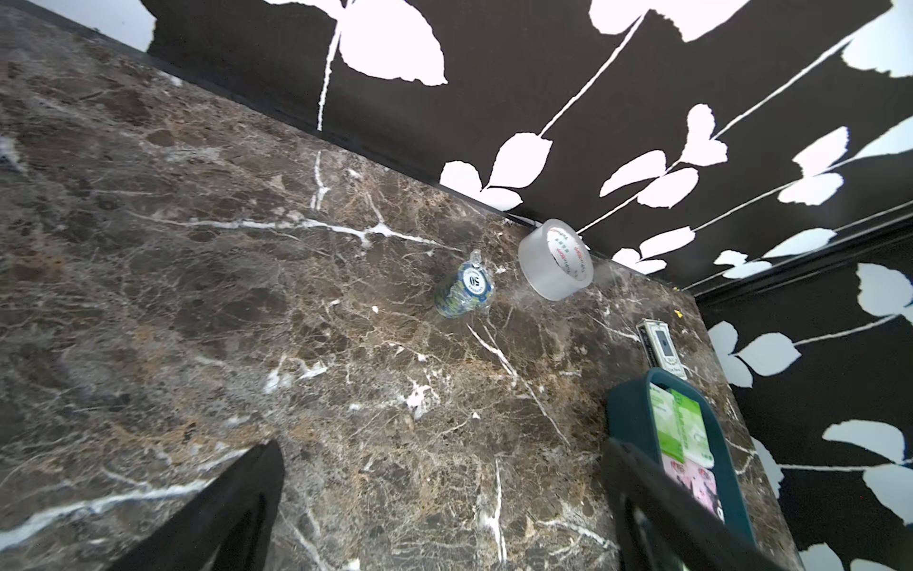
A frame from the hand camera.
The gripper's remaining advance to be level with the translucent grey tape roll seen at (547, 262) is 31.3 centimetres.
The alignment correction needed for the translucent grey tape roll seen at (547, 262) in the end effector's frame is 12.7 centimetres right and 8.3 centimetres down.
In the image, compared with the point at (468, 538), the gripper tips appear higher.
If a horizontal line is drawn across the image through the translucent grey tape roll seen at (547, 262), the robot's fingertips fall below it.
